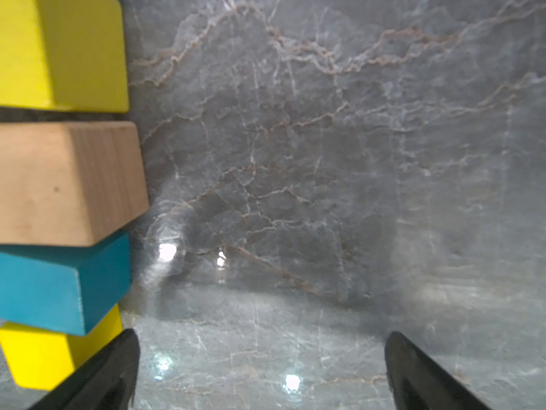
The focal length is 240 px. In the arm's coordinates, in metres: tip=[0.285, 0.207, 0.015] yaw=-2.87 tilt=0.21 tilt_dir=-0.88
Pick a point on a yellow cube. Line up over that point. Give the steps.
Yellow cube: at (9, 50)
Going straight down, the gripper lands at: (261, 330)
Gap right in the image ≈ -0.051 m
Gap up in the image ≈ 0.090 m
Image right, in the arm's axes = (cos(yaw), sin(yaw)) = (cos(-2.87), sin(-2.87)) = (-0.963, -0.268)
Image up, in the arm's axes = (-sin(yaw), cos(yaw)) = (0.268, -0.963)
Move = gap right × image right + gap up × image up = -0.051 × (-0.963, -0.268) + 0.090 × (0.268, -0.963) = (0.073, -0.073) m
Target = tip + move = (0.285, 0.207) + (0.073, -0.073) = (0.358, 0.134) m
Distance to move = √(0.073² + (-0.073)²) = 0.103 m
Lined up to begin with (within 0.02 m)? 0.103 ≥ 0.02, so no
